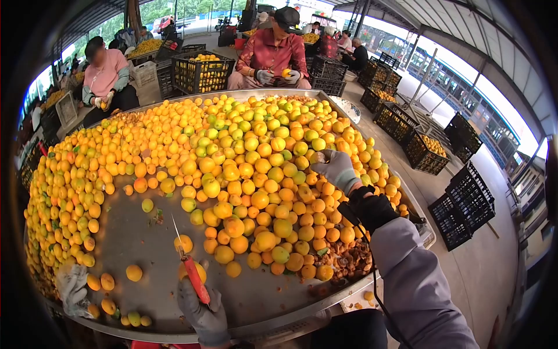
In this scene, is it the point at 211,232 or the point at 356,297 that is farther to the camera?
the point at 356,297

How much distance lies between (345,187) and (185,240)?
1.377ft

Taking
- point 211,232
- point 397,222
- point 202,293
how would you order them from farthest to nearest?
point 211,232
point 397,222
point 202,293

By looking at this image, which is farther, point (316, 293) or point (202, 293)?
point (316, 293)

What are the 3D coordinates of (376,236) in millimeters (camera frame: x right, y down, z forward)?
(171, 107, 300)

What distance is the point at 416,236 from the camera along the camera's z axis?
0.803ft

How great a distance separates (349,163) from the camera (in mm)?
418

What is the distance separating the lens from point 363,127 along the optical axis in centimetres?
181.2

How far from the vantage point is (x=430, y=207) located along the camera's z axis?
117.8 centimetres

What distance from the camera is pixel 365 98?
2.190 m

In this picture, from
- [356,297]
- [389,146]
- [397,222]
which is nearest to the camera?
[397,222]

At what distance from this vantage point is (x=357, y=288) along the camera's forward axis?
0.377m

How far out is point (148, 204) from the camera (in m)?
0.431

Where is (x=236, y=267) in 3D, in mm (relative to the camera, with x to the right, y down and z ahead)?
(-125, 214, 391)

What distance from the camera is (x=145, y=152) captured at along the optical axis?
20.57 inches

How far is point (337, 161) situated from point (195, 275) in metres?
0.380

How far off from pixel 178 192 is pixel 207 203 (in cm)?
10.8

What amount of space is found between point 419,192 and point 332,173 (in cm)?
141.0

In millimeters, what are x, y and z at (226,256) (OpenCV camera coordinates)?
(-149, 188, 396)

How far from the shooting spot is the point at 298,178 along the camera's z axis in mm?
573

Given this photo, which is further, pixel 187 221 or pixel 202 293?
pixel 187 221

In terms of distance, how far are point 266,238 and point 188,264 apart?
0.746 feet

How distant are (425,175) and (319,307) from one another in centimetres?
183.0
